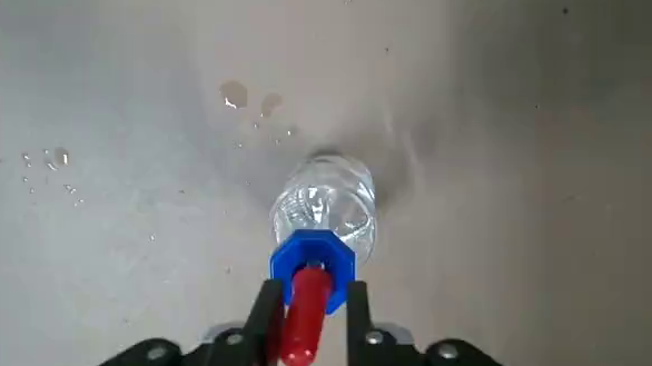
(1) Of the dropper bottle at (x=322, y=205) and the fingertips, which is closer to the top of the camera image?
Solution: the dropper bottle at (x=322, y=205)
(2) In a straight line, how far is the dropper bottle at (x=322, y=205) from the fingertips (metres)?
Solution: 0.057 meters
